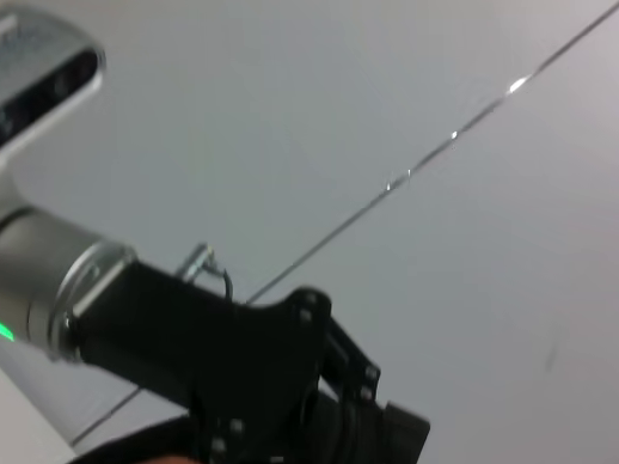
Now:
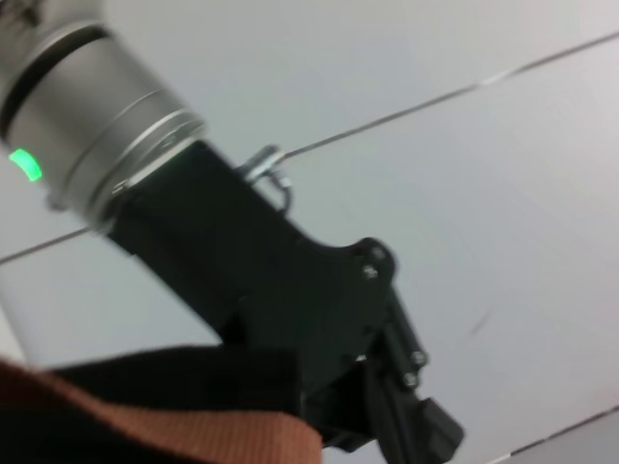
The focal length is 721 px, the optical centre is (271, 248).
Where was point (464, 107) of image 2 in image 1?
[459, 153]
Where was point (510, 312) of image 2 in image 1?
[583, 330]
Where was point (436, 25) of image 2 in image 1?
[405, 92]
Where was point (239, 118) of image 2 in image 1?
[257, 232]
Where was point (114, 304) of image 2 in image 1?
hidden
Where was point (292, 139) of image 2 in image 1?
[309, 234]
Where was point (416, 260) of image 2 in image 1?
[467, 307]
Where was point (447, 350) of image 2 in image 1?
[533, 387]
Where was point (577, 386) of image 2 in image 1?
out of view
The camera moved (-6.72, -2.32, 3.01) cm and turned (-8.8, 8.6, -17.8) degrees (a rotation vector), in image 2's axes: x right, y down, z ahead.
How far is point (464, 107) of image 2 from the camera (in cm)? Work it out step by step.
In image 1: (459, 153)
Lens distortion: small
With the camera's turn undone = (459, 153) rotated by (8.8, -8.6, 17.8) degrees = (389, 90)
Shift in x = 389 - 464 = -75 px
Pixels from centre = 389 - 271 = 118 px
Depth = (focal length × move right - pixels from centre × move ahead) / shift = (721 × (-6.72) - 118 × 3.01) / (-75) = (-4845.12 - 355.18) / (-75) = -5200.3 / (-75) = 69.3 cm
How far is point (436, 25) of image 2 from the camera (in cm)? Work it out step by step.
In image 1: (405, 92)
Lens distortion: small
With the camera's turn undone = (405, 92) rotated by (8.8, -8.6, 17.8) degrees = (359, 11)
Shift in x = 359 - 436 = -77 px
Pixels from centre = 359 - 271 = 88 px
Depth = (focal length × move right - pixels from centre × move ahead) / shift = (721 × (-6.72) - 88 × 3.01) / (-77) = (-4845.12 - 264.88) / (-77) = -5110 / (-77) = 66.4 cm
